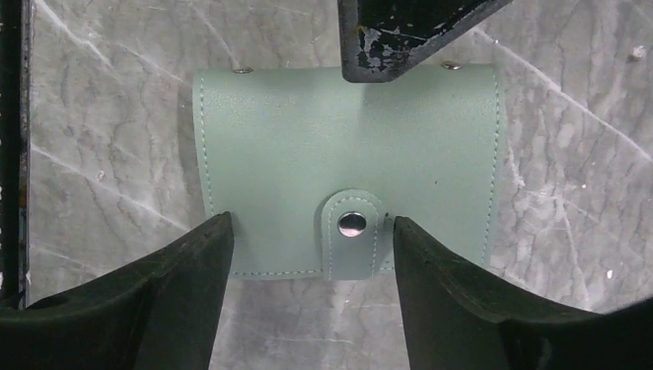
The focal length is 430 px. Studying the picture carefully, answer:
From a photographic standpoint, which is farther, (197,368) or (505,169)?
(505,169)

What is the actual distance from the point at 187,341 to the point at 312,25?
11.1 cm

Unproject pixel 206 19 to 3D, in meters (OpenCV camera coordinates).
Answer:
(-0.042, -0.058, 0.149)

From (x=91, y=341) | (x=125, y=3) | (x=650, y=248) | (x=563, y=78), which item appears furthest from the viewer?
(x=650, y=248)

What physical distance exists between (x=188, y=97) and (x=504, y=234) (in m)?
0.142

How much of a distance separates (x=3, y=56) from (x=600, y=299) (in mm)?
267

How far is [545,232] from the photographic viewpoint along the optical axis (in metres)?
0.188

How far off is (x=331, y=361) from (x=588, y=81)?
163 millimetres

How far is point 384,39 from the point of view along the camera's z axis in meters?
0.089

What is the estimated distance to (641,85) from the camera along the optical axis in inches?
6.68

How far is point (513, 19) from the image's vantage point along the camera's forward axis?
15.7 centimetres

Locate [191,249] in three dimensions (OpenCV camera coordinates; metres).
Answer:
(-0.034, 0.016, 0.110)

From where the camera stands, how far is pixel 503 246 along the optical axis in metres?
0.188

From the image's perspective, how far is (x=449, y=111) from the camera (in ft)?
0.468

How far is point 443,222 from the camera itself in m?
0.155

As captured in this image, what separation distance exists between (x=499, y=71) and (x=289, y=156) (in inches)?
3.10

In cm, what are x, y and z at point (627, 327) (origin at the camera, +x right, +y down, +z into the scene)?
(2.6, 1.2, 3.7)

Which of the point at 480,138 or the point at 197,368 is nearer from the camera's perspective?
the point at 197,368

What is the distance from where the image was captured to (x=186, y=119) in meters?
0.159

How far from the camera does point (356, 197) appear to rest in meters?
0.148

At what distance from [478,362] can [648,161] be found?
16.9 cm

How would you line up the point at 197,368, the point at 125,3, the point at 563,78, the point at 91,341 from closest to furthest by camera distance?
1. the point at 91,341
2. the point at 197,368
3. the point at 125,3
4. the point at 563,78

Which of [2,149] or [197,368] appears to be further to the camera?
[2,149]
